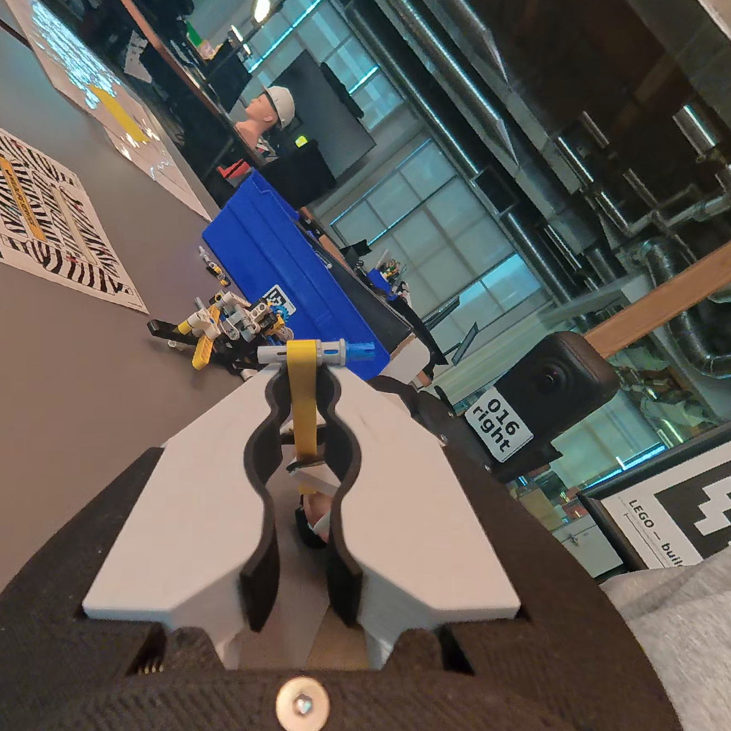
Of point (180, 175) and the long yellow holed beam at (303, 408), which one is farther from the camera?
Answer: point (180, 175)
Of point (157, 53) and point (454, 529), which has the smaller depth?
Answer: point (454, 529)
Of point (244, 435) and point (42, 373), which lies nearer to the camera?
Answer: point (244, 435)
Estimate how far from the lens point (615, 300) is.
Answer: 176.7 inches
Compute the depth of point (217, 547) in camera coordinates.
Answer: 2.7 inches
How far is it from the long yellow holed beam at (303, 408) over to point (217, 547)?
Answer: 2.7 inches
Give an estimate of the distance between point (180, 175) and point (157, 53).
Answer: 75.5 inches
